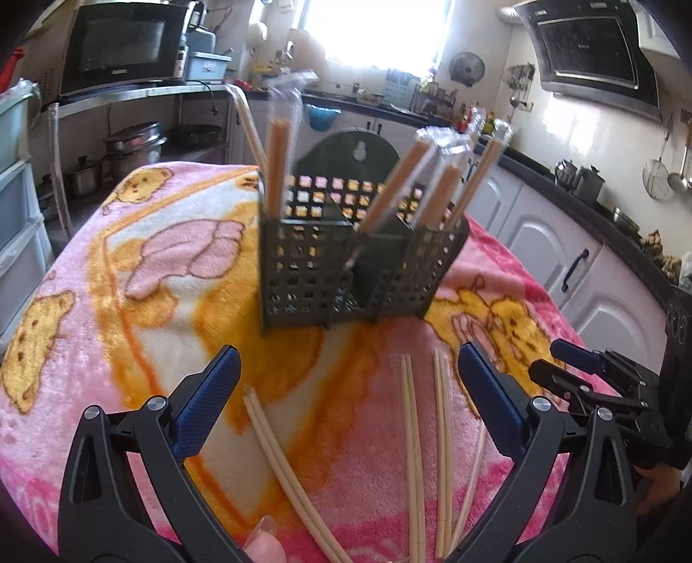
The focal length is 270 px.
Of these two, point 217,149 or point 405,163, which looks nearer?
point 405,163

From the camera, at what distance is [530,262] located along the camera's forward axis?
26.14 inches

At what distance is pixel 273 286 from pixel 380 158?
0.487 feet

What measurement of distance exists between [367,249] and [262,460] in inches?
6.72

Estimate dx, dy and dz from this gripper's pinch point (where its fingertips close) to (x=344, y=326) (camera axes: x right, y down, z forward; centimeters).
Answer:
(-0.1, 1.2, 11.7)

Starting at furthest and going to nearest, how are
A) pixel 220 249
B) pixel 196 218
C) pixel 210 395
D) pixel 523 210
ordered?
pixel 523 210, pixel 196 218, pixel 220 249, pixel 210 395

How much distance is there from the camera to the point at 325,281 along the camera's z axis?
0.209 meters

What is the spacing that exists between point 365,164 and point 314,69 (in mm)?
1920

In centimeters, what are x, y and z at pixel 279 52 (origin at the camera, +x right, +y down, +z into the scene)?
(-41.8, -141.6, 120.9)

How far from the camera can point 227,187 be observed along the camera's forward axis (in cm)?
44.5

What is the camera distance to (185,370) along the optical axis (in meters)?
0.172

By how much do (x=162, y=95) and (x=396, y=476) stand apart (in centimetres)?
112.7

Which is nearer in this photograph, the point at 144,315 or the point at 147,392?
the point at 147,392

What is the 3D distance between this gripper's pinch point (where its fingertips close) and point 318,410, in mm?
81

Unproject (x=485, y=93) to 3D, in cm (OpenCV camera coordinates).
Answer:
(110.3, -144.1, 152.0)

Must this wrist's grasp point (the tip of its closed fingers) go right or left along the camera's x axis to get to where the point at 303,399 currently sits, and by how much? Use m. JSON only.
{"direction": "left", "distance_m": 0.031}

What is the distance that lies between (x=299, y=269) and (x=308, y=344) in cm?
7.0

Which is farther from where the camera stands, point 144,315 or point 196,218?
point 196,218

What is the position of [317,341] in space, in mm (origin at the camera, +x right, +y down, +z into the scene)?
(-24, 57, 228)

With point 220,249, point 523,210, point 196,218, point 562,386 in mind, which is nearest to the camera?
point 562,386

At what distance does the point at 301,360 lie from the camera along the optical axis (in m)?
0.209

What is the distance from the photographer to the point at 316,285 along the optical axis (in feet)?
0.684

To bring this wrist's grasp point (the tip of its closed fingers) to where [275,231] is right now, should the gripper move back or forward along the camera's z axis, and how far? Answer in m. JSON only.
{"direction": "forward", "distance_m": 0.035}

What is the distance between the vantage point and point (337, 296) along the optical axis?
227 millimetres

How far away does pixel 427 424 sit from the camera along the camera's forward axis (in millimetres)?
182

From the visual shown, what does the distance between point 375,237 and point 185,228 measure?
27.4 cm

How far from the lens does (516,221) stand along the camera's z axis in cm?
74.3
